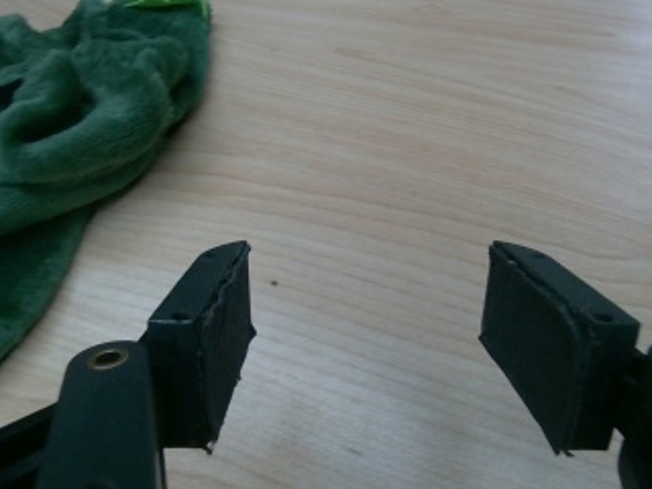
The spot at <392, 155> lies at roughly 19.5 cm from the camera.
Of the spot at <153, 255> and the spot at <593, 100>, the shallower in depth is the spot at <153, 255>.
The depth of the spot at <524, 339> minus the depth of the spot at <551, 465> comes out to -3.7 cm.
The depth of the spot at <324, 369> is 14.2 cm.
